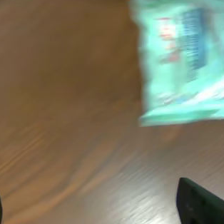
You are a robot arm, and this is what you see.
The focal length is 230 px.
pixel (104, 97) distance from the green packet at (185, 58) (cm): 9.4
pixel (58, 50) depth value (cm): 26.8
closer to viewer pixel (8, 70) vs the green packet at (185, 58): green packet at (185, 58)
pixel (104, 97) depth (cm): 26.5
